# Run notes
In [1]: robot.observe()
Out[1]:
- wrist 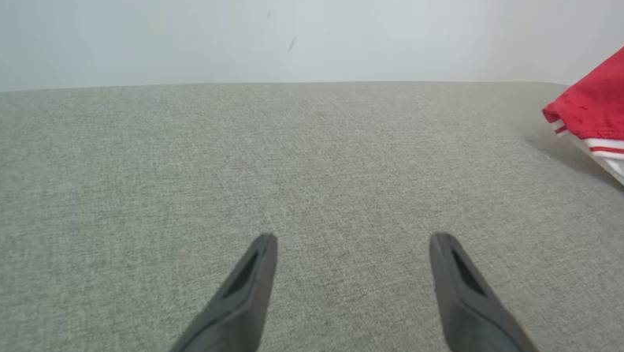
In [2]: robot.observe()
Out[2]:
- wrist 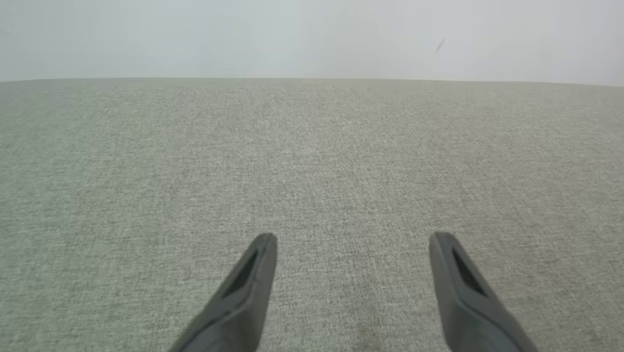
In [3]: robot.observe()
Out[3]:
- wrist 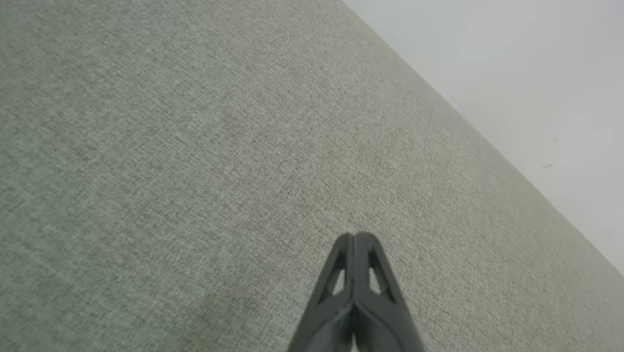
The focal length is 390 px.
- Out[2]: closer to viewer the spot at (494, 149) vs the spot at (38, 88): The spot at (494, 149).
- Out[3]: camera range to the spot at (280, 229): 16 centimeters.
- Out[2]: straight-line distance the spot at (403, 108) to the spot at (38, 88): 31 centimeters.
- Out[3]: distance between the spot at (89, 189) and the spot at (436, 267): 16 centimeters.
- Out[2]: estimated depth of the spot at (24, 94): 33 centimeters.
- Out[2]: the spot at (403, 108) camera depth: 31 centimeters.
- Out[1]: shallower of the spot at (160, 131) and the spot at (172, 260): The spot at (172, 260).
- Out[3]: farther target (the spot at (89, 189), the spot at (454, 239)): The spot at (454, 239).
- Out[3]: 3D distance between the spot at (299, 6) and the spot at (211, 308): 25 centimeters.
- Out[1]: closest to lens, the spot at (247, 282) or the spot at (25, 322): The spot at (247, 282).
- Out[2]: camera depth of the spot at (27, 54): 50 centimeters.
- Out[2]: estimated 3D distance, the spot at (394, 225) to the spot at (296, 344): 8 centimeters.
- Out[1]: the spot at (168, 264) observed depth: 16 centimeters.
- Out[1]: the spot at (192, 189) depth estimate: 20 centimeters.
